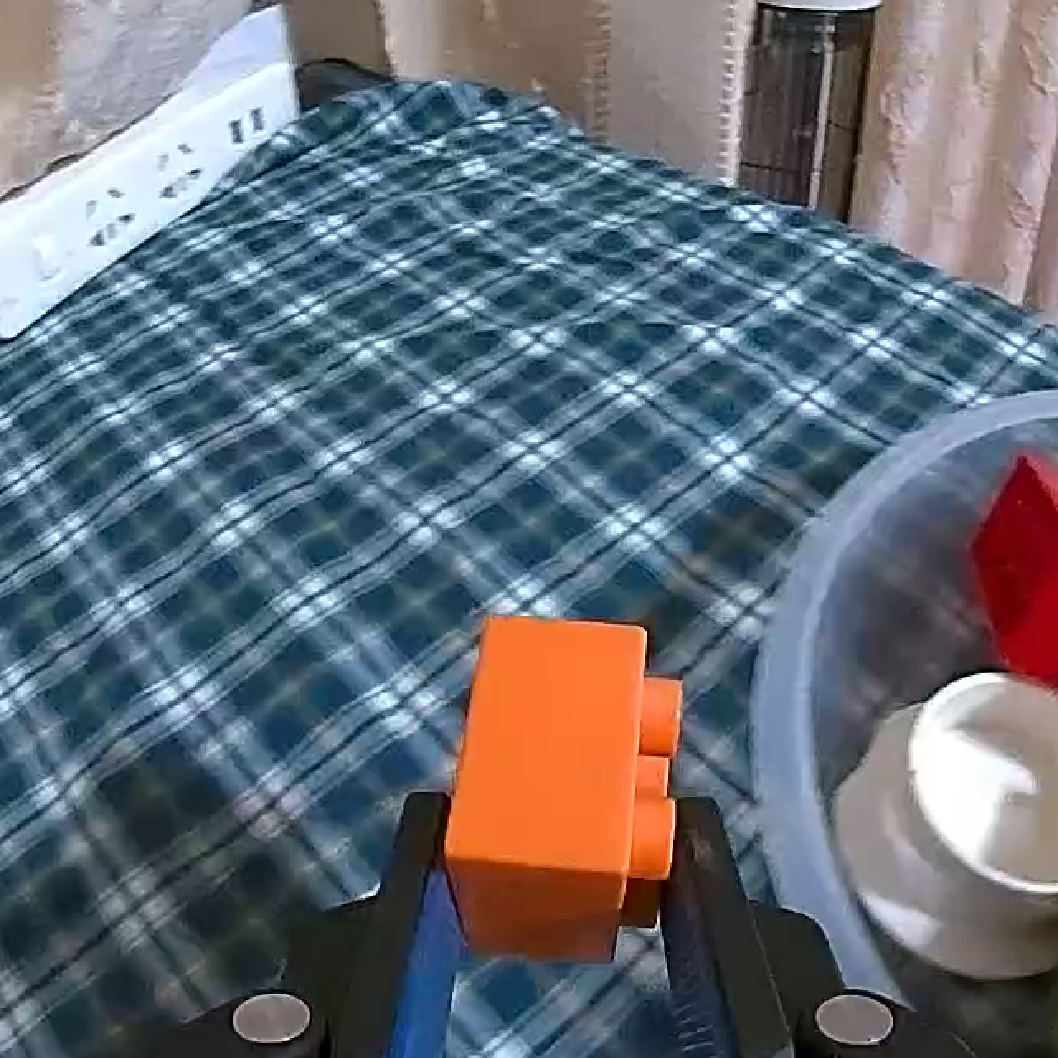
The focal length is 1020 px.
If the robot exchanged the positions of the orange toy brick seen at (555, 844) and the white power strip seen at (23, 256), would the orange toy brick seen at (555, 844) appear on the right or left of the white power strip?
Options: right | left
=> left
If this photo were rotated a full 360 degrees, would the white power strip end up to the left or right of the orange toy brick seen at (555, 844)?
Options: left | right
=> left
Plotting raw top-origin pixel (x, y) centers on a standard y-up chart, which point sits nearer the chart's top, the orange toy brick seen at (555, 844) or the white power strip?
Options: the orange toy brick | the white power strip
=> the orange toy brick
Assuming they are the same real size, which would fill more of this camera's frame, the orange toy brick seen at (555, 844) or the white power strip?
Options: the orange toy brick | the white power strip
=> the orange toy brick
